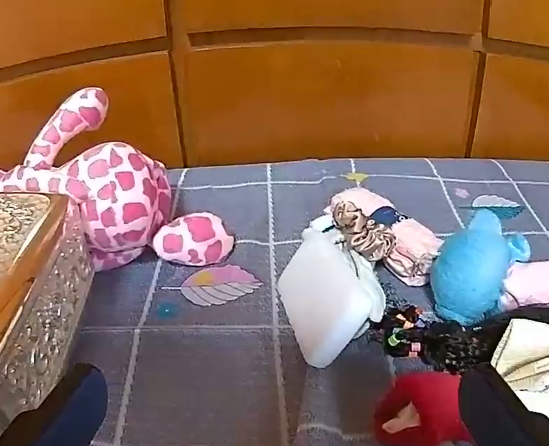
Of the rolled pink cloth seen at (542, 283) and the spot at pixel (104, 81), the lower depth value goes to the rolled pink cloth seen at (542, 283).
Of the pair the white pouch seen at (326, 306) and the tan scrunchie seen at (364, 233), the one farther out is the tan scrunchie.
The depth of the blue plush toy seen at (476, 271) minus the depth of the red plush seen at (420, 421) comes out to 8.7 cm.
The distance of the pink spotted plush animal seen at (110, 198) from the tan scrunchie seen at (364, 233) is about 19.6 cm.
Measured from the camera, the pink spotted plush animal seen at (110, 198) is 30.6 cm away.
Straight-line distance, the rolled pink cloth seen at (542, 283) to the blue plush toy seen at (476, 271): 6.3 cm.
As the crow flies, the spot at pixel (0, 293) to the red plush seen at (420, 421) is 24.0 cm.
In camera coordinates, the spot at pixel (336, 129) has a depth of 54.7 cm.
